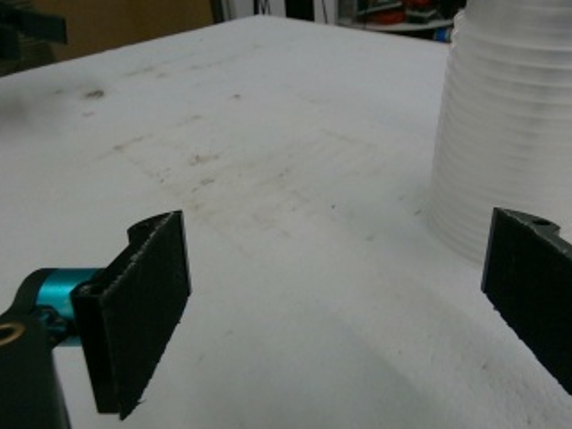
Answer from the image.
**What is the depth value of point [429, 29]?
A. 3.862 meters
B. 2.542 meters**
B.

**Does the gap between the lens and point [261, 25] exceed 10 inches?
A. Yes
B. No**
A.

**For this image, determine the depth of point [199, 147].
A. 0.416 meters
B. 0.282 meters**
B.

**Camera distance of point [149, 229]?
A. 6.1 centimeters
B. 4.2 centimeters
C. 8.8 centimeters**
C.

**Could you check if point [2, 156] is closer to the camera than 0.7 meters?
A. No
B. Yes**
B.

